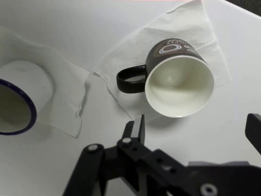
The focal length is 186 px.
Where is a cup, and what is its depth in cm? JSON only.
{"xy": [27, 79], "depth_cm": 26.0}
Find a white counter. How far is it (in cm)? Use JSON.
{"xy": [258, 95], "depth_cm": 35.8}
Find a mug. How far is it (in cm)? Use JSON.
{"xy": [174, 50], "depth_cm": 23.2}
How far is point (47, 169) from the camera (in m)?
0.425
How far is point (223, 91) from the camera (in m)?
0.347
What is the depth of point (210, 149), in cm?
42.6
